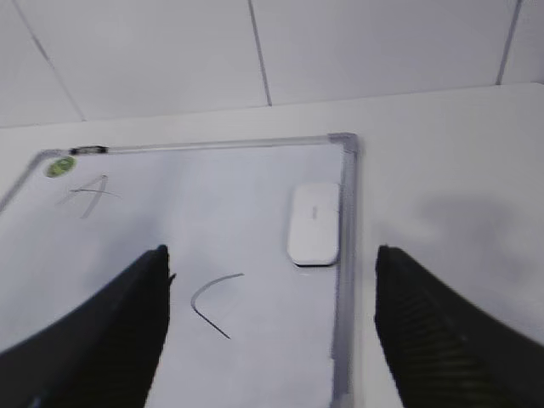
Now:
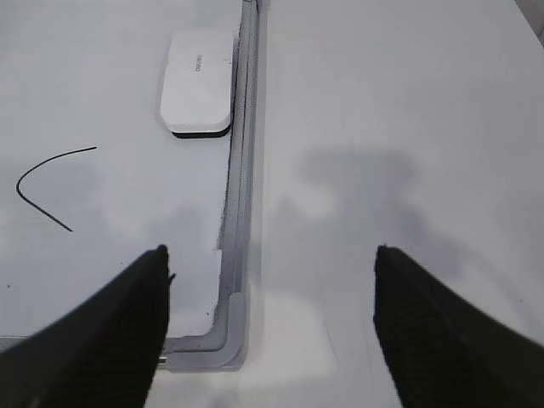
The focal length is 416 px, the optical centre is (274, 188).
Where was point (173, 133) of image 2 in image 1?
[296, 264]
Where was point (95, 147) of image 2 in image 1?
[242, 274]
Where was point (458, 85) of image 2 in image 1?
[525, 223]
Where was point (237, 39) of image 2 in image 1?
[341, 186]
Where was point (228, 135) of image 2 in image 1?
[335, 265]
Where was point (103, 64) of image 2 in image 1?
[244, 207]
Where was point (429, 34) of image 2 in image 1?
[499, 176]
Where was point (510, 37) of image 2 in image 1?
out of view
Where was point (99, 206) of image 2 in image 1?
[247, 320]
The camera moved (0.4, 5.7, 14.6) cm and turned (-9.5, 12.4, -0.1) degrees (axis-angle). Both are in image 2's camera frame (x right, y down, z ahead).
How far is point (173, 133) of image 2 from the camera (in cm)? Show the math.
In image 1: (296, 264)
Lens distortion: small
Corrected for the turn = (296, 264) rotated by (9.5, -12.4, 0.1) degrees = (205, 194)
Shift in y = 194 - 133 = 61 px
Pixels from centre = 194 - 188 = 6 px
Depth = (focal length × move down - pixels from centre × move ahead) / shift = (416 × 5.7 - 6 × 14.6) / 61 = (2371.2 - 87.6) / 61 = 2283.6 / 61 = 37.4 cm
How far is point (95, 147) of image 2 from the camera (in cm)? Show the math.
In image 1: (242, 274)
Lens distortion: small
Corrected for the turn = (242, 274) rotated by (9.5, -12.4, 0.1) degrees = (150, 205)
Shift in y = 205 - 147 = 58 px
Pixels from centre = 205 - 188 = 17 px
Depth = (focal length × move down - pixels from centre × move ahead) / shift = (416 × 5.7 - 17 × 14.6) / 58 = (2371.2 - 248.2) / 58 = 2123 / 58 = 36.6 cm
